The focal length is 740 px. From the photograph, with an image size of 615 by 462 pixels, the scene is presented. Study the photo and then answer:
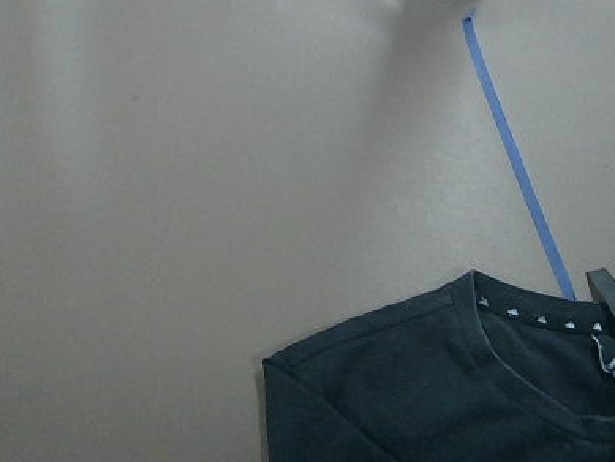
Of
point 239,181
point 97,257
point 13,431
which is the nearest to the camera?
point 13,431

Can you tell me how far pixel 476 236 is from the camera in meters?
0.518

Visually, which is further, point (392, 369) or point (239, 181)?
point (239, 181)

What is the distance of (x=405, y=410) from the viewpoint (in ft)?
1.480

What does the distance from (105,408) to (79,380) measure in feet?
0.076

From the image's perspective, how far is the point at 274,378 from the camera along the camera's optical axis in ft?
1.495

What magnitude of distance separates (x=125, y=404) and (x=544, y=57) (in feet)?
1.397

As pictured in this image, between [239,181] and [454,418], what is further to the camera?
[239,181]

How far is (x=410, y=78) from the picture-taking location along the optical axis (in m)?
0.580

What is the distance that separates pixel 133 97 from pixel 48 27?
3.55 inches

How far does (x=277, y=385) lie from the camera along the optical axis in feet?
1.489

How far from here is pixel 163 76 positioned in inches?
21.90

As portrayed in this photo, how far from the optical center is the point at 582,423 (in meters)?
0.456

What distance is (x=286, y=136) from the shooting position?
54.2 centimetres

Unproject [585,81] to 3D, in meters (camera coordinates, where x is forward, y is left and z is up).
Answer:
(0.598, -0.234, 0.126)

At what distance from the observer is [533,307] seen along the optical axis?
489 mm

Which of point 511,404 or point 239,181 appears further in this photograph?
point 239,181

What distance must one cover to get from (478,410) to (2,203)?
332 mm

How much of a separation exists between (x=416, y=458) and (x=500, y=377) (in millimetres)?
76

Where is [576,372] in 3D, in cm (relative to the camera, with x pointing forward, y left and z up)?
(47.1, -17.5, -9.3)

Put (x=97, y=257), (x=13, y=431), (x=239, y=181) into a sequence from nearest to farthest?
(x=13, y=431), (x=97, y=257), (x=239, y=181)

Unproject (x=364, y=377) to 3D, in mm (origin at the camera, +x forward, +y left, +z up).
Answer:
(459, -36, -91)

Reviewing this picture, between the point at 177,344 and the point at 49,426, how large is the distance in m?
0.082
